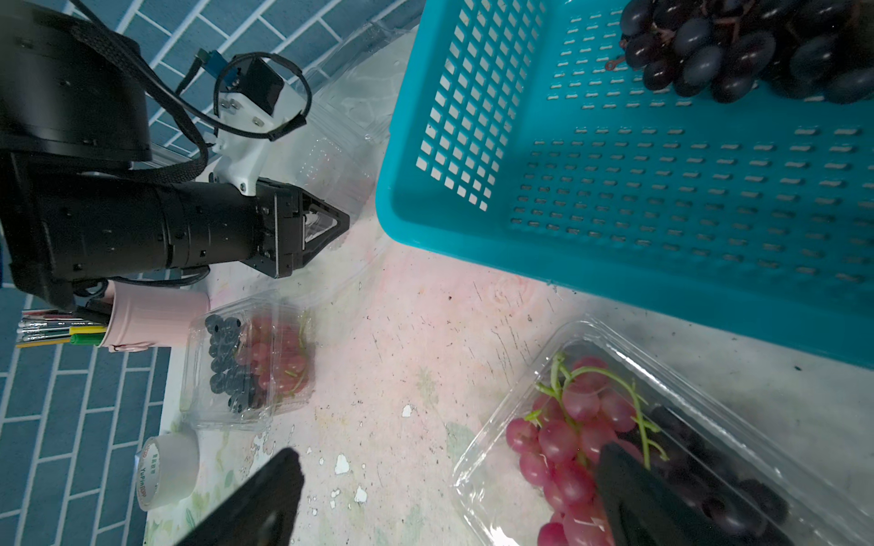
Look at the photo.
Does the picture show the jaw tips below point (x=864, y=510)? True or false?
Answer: False.
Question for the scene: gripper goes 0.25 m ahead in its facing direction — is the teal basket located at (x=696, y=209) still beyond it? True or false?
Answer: false
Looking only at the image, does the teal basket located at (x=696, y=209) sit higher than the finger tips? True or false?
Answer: True.
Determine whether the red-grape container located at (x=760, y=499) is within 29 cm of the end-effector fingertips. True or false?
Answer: true
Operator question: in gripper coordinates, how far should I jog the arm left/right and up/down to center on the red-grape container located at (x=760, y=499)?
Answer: Shift 0.137 m right and 0.049 m down.
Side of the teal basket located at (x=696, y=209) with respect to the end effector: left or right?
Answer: Right, I think.
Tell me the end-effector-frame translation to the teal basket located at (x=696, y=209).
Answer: You'd move 0.161 m right, 0.039 m up and 0.131 m forward.
